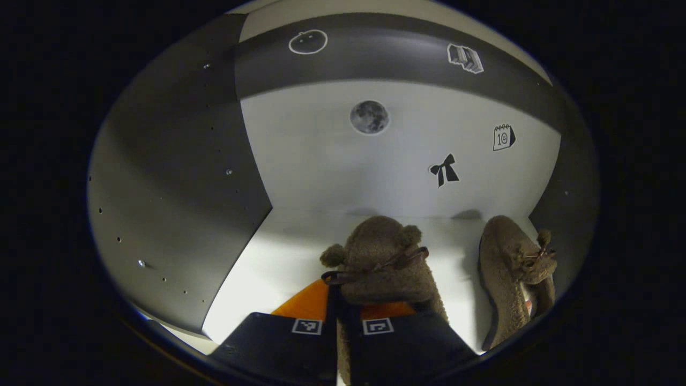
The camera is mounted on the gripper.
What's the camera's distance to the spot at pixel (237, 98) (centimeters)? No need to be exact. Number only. 15
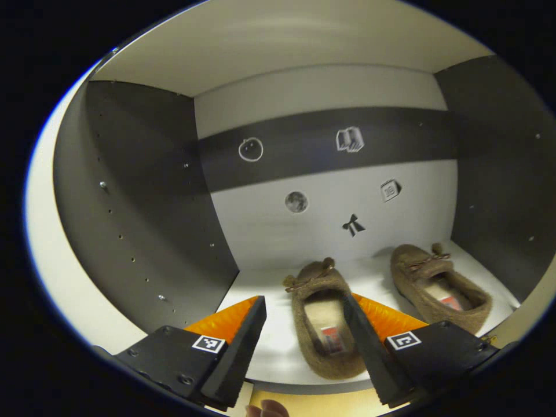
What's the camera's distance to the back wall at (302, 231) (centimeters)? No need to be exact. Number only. 33
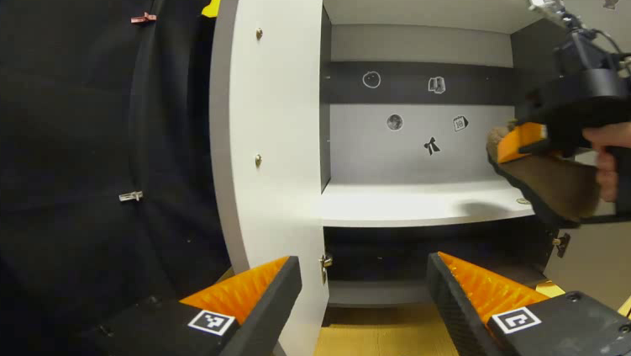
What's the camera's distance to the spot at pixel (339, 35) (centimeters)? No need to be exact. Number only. 58
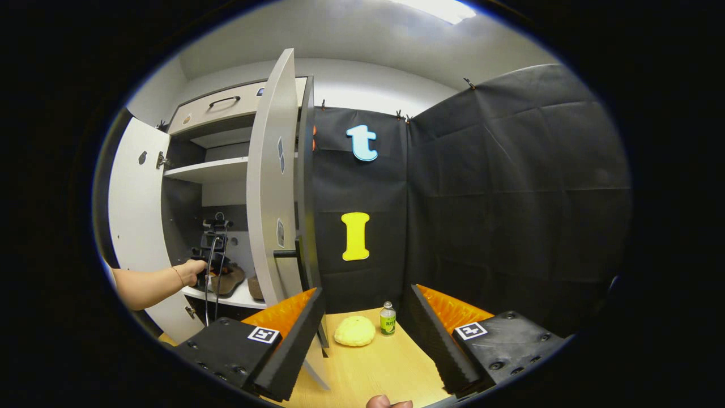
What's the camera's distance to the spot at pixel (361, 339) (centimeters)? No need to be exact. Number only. 53
